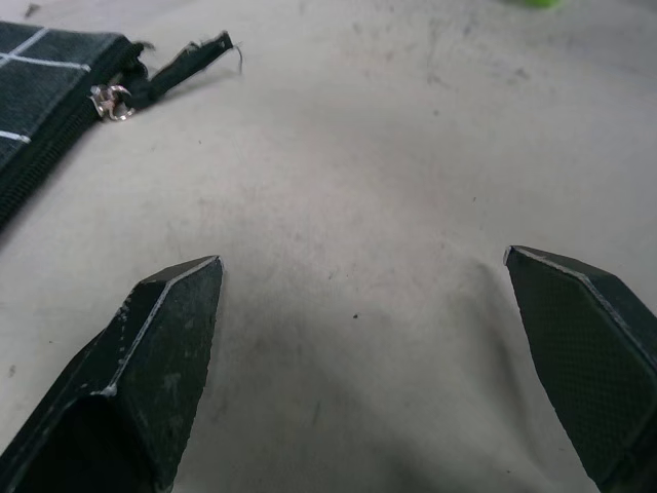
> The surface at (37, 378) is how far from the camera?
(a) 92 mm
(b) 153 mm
(a) 92 mm
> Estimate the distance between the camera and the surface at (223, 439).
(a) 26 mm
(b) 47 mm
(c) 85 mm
(c) 85 mm
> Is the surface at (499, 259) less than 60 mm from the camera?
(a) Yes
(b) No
(b) No
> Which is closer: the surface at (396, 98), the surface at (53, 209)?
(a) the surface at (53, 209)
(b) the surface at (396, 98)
(a) the surface at (53, 209)
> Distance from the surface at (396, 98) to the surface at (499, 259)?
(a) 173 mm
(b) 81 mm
(b) 81 mm
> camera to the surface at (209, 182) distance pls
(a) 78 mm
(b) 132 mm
(b) 132 mm
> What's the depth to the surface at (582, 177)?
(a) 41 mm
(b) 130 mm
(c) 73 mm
(b) 130 mm
